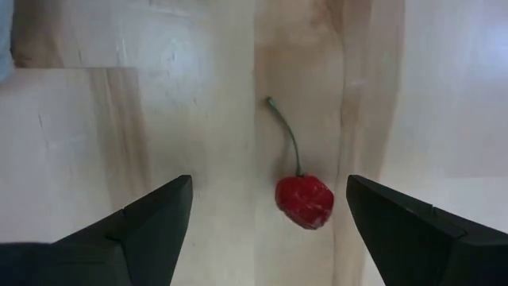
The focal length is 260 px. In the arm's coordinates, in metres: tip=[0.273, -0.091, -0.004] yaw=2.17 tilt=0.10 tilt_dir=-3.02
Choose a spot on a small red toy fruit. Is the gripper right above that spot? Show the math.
Small red toy fruit: pixel (304, 195)
Spot straight below the gripper: (278, 186)
Error right in the image: about 0.008 m
Error up in the image: about 0.002 m
Image right, in the arm's axes = (cos(yaw), sin(yaw)) = (cos(2.17), sin(2.17)) = (-0.564, 0.826)
Image up, in the arm's axes = (-sin(yaw), cos(yaw)) = (-0.826, -0.564)
Move = error right * image right + error up * image up = 0.008 * (-0.564, 0.826) + 0.002 * (-0.826, -0.564) = (-0.006, 0.005) m
Target = tip + move = (0.273, -0.091) + (-0.006, 0.005) = (0.267, -0.086) m
Length of the move = sqrt((-0.006)^2 + 0.005^2) = 0.008 m
Lined up (within 0.02 m)? 0.008 < 0.02, so yes
